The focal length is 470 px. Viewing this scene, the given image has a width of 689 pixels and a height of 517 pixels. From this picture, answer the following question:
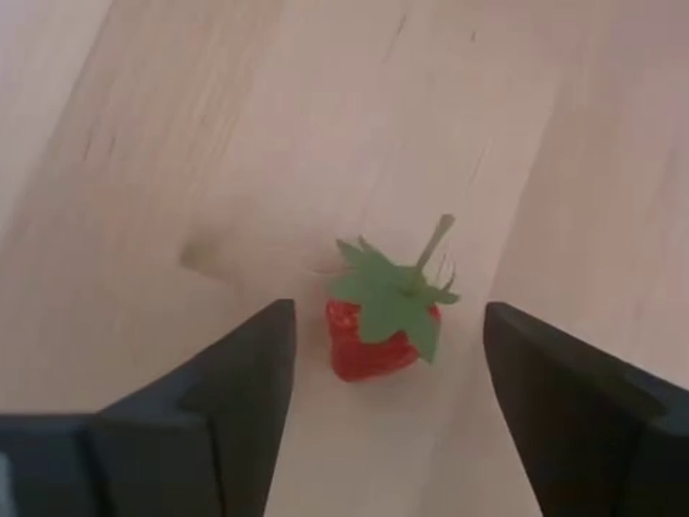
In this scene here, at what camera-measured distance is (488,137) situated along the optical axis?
5.99 inches

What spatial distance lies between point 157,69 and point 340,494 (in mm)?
138

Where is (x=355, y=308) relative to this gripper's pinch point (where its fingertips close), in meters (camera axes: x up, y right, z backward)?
(0.005, -0.007, -0.017)

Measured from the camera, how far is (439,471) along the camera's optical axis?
5.65 inches

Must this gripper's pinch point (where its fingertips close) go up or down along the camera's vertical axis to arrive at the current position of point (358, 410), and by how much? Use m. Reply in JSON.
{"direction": "down", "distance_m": 0.027}

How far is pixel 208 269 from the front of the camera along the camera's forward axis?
0.135 m

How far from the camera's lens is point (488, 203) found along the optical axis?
0.495ft

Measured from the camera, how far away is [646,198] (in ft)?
0.527

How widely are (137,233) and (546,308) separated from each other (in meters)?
0.130

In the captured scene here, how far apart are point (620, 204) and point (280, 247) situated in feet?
0.384

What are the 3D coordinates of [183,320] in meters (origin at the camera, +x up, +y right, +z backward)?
(-0.018, -0.047, -0.133)

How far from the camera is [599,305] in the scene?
156mm

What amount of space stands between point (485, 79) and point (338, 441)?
4.92 inches

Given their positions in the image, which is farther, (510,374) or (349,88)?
(349,88)

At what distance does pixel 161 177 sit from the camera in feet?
0.441

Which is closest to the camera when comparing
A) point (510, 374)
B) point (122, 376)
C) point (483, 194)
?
point (510, 374)

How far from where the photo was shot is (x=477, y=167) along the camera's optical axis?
0.151 m

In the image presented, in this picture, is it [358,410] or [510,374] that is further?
[358,410]

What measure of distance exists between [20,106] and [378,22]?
10.9 centimetres

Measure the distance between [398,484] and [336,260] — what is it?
0.233 ft

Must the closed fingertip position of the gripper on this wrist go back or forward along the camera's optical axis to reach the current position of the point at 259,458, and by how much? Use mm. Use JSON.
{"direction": "back", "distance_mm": 25}

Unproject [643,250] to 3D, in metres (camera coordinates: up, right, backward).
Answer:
(0.003, 0.104, -0.159)

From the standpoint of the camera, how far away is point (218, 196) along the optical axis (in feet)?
0.449

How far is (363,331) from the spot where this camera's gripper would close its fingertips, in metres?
0.013

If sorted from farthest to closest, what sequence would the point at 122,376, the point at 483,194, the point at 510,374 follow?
the point at 483,194 > the point at 122,376 > the point at 510,374

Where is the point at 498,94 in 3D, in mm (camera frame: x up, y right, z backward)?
(55, 51, -153)

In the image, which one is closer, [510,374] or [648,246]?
[510,374]
